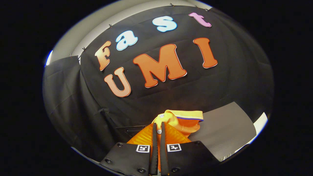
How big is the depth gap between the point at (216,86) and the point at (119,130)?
The point at (216,86) sits 11.7 cm further back.
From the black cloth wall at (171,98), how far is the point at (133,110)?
Looks like 45.8 cm.
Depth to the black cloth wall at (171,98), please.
That's 70.3 cm.
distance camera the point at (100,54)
It's about 60.5 cm away.
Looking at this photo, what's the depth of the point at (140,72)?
The point at (140,72) sits about 62.9 cm away.
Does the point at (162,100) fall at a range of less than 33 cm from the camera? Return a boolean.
false
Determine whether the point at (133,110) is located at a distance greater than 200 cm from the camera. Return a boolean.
false
